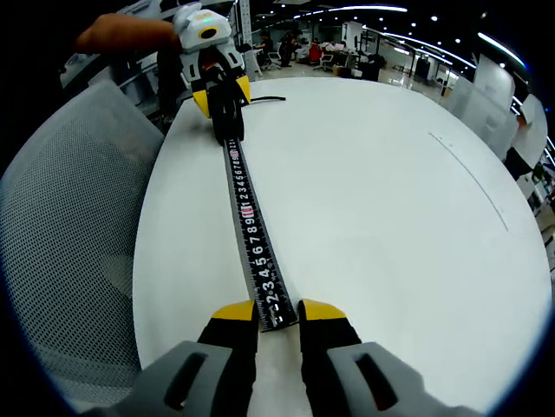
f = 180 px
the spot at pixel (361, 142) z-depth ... 250 mm.
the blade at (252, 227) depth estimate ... 154 mm.
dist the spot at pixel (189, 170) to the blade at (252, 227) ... 141 mm.
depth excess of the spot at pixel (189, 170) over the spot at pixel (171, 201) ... 32 mm.
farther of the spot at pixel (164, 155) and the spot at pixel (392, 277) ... The spot at pixel (164, 155).
